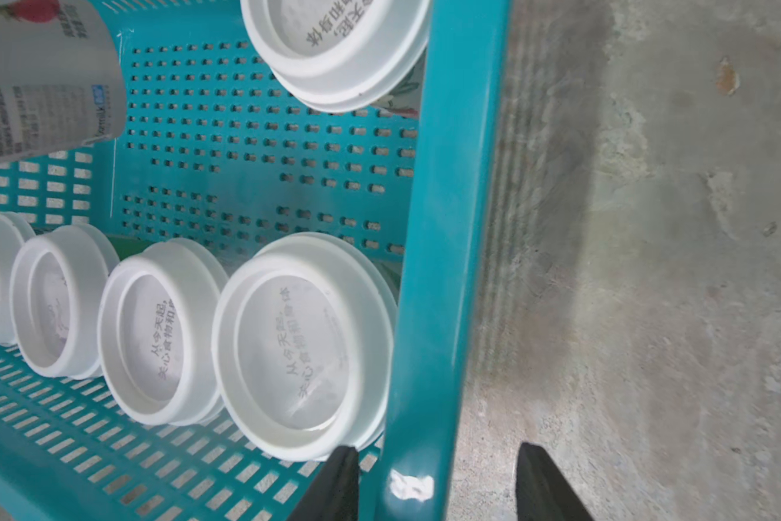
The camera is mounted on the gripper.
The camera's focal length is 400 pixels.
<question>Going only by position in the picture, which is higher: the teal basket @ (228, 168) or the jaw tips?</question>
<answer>The teal basket @ (228, 168).</answer>
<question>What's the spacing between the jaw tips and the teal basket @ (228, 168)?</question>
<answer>22.8 centimeters.</answer>
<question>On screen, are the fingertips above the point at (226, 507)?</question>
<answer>Yes.</answer>
